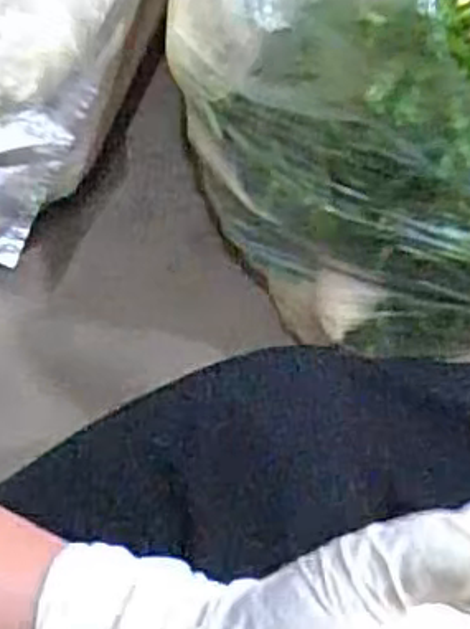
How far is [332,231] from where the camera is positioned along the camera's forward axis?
2.308 feet

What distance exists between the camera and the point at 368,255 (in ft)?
2.340

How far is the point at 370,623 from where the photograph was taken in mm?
303

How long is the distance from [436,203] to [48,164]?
280 millimetres

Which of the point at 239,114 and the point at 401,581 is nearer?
the point at 401,581

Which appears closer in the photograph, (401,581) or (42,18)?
(401,581)

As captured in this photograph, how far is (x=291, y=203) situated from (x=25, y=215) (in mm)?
191

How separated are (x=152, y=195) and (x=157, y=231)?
37 mm

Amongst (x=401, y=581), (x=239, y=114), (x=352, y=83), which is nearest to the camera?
(x=401, y=581)

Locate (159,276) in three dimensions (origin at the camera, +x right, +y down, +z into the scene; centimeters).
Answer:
(-7.0, -3.6, 91.3)

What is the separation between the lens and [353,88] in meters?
0.581

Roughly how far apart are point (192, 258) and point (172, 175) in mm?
82

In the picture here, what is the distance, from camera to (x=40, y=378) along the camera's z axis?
92.8cm

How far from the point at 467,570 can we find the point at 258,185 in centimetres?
47.9

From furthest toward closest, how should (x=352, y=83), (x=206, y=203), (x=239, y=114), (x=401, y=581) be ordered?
(x=206, y=203)
(x=239, y=114)
(x=352, y=83)
(x=401, y=581)

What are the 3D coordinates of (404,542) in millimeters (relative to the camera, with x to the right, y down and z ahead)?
(49, 65, 283)

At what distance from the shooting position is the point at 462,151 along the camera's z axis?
597 millimetres

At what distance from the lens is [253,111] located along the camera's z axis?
2.162ft

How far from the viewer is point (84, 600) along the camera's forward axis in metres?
0.324

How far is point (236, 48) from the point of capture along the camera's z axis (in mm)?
652

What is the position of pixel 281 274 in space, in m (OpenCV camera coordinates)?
(0.039, -0.034, 0.821)

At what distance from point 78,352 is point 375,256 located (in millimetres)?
322

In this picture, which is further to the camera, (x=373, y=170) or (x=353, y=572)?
(x=373, y=170)
